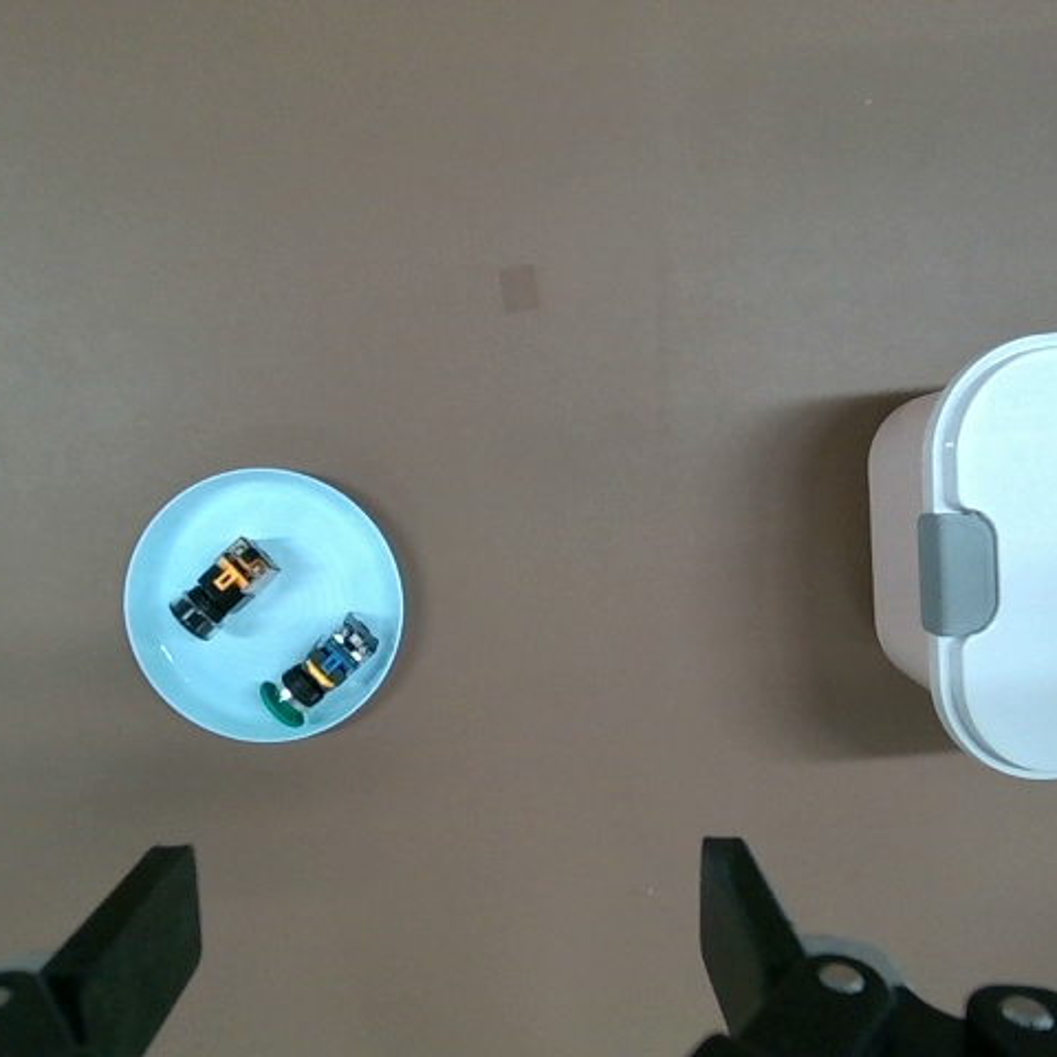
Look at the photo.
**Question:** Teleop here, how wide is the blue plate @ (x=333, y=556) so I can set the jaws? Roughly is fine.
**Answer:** The span of the blue plate @ (x=333, y=556) from edge to edge is 7 inches.

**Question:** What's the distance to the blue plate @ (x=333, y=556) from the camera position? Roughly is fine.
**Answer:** The camera sees the blue plate @ (x=333, y=556) at a depth of 23 inches.

